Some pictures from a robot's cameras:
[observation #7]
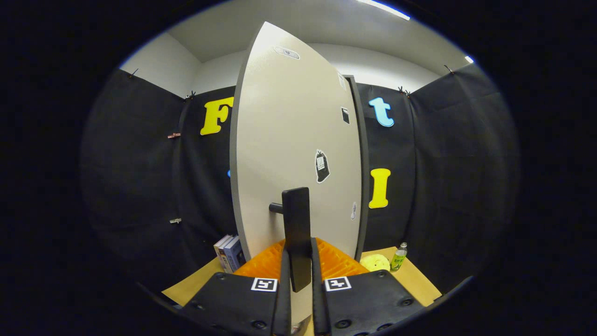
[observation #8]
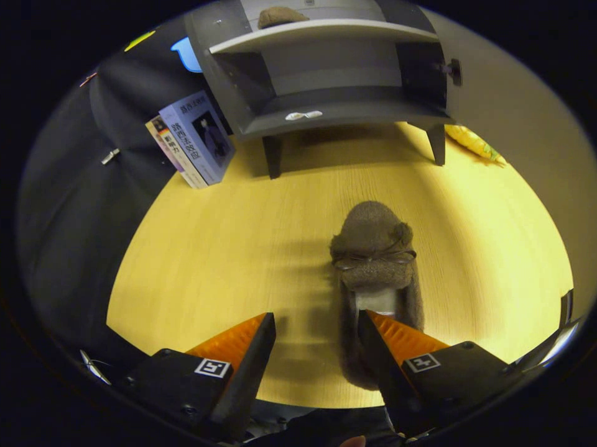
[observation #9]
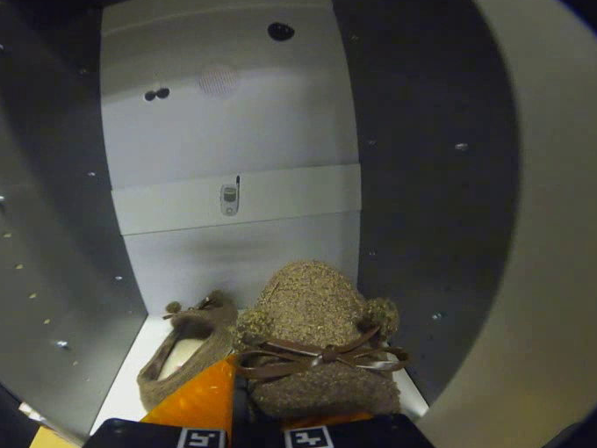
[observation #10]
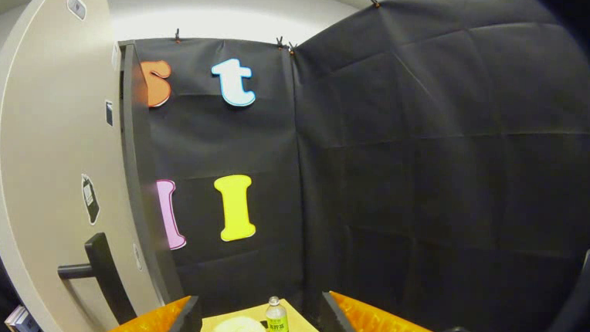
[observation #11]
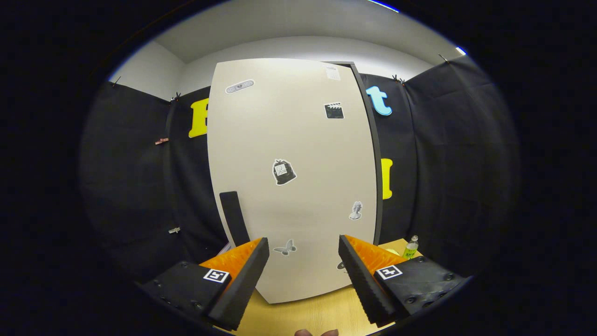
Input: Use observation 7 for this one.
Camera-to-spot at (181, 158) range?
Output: 86.6cm
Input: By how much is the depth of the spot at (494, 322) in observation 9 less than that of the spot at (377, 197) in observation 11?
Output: 21.3cm
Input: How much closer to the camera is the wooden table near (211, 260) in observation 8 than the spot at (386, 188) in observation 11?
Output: 67.1cm
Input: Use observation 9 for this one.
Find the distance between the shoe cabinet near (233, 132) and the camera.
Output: 32.5cm
